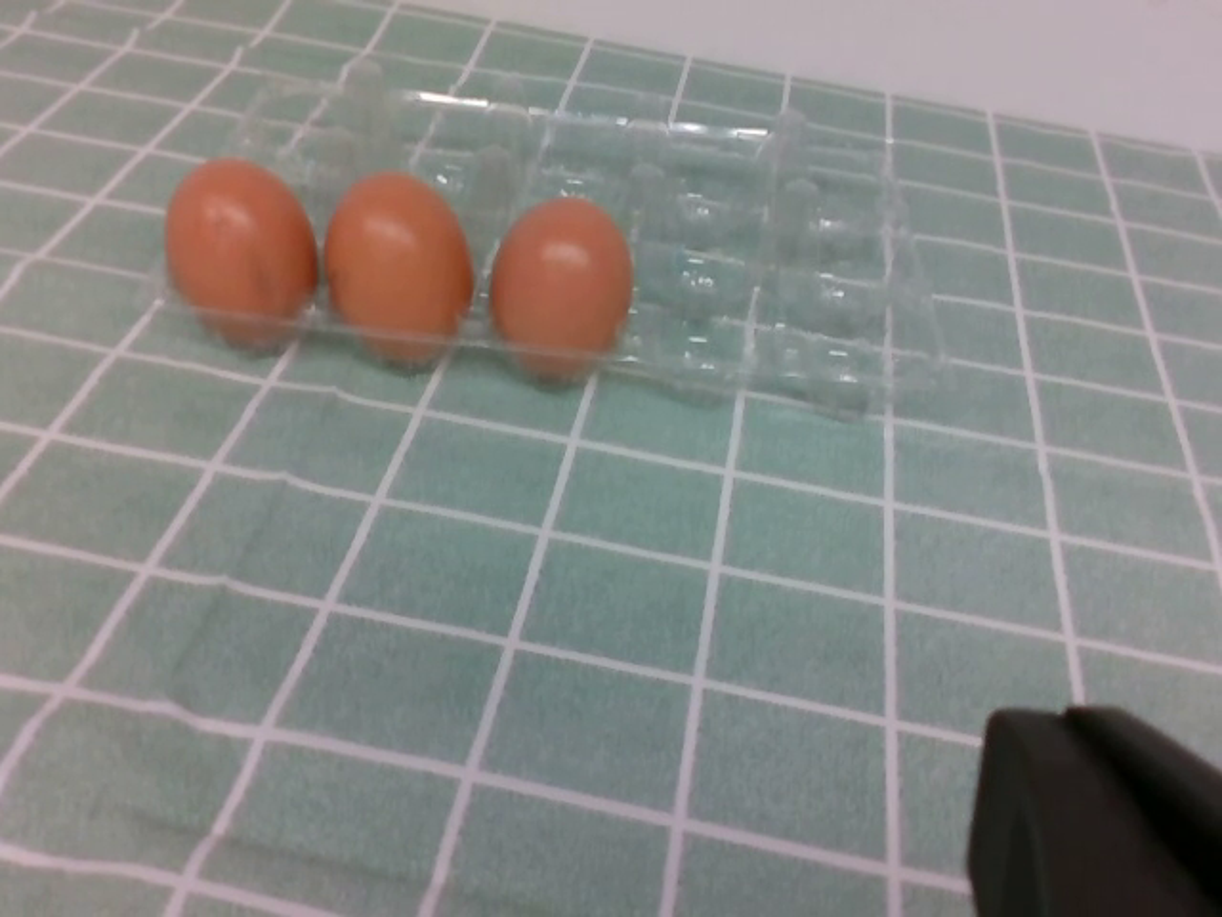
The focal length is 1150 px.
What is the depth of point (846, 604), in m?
0.31
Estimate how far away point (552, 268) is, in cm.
32.5
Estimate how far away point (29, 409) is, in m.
0.33
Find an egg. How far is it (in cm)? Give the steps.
Location: (241, 247)
Edge pixels: (240, 161), (240, 329)
Span in pixels = 329 − 161 = 168 px
Actual span ≈ 4.7 cm
Depth = focal length × actual span ÷ span in pixels = 1150 × 4.7 ÷ 168 = 32.2 cm
